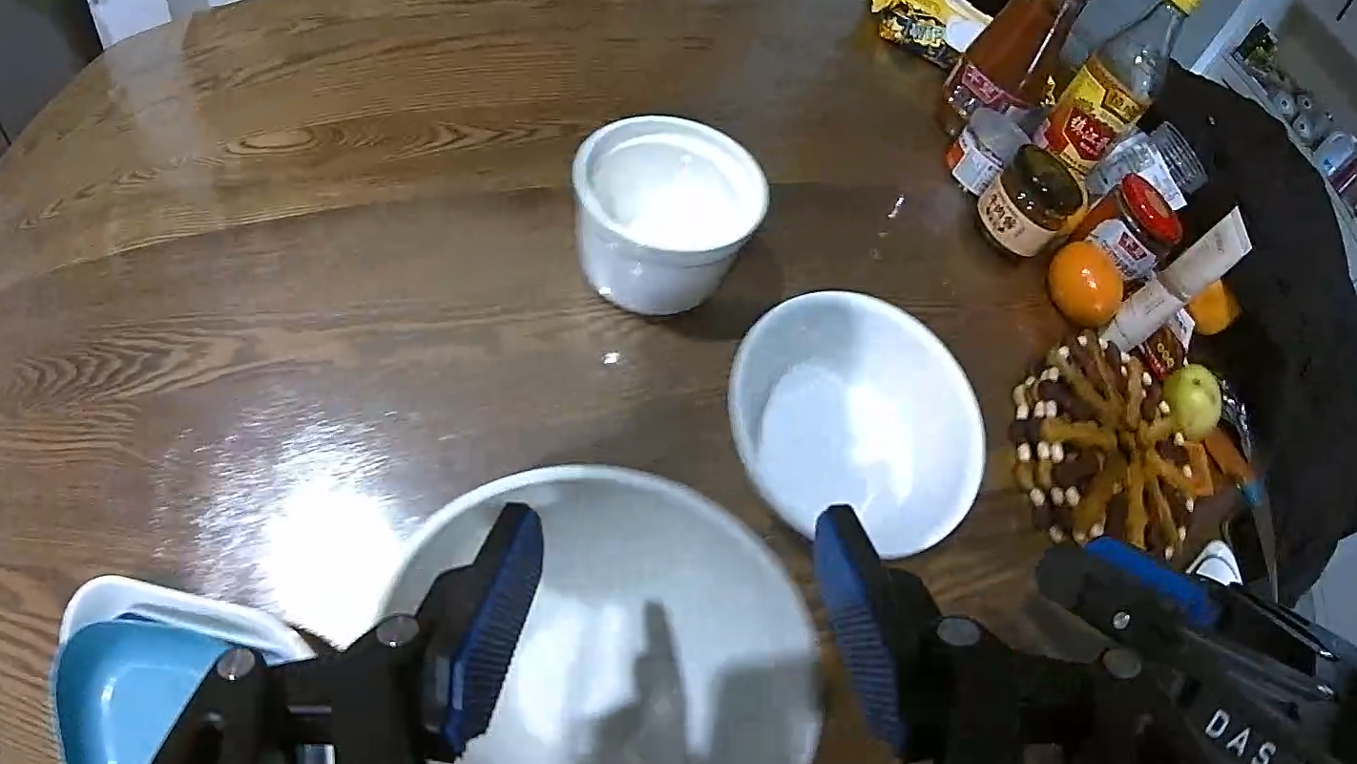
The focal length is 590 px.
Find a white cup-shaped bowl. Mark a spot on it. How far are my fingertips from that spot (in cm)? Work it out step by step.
Where the fingertips would meet: pixel (686, 523), depth ≈ 13.1 cm
White cup-shaped bowl: pixel (670, 195), depth ≈ 27.1 cm
Forward = object depth - fingertip depth = 27.1 - 13.1 = 14.0 cm
Right of the fingertips ≈ -0.8 cm
Down from the fingertips ≈ -11.8 cm
Straight-line distance = √(forward² + right² + down²) = √(14.0² + (-0.8)² + (-11.8)²) = 18.3 cm
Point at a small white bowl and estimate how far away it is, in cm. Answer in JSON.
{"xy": [845, 402], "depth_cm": 27.4}
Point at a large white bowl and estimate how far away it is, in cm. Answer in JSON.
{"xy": [654, 730], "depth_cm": 18.2}
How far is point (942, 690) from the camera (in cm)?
6.7
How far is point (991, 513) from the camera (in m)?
0.272
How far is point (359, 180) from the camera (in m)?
0.284
